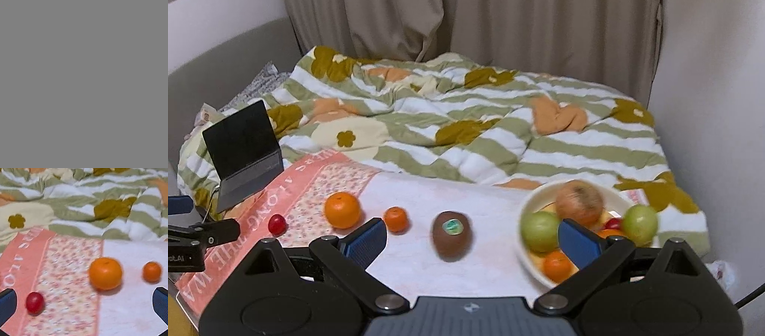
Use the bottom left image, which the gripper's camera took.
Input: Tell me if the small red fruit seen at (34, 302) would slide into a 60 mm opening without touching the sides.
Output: Yes.
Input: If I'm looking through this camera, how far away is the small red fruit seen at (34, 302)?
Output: 315 mm.
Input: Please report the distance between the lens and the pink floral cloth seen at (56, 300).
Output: 342 mm.
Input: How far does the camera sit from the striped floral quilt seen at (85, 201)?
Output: 905 mm.
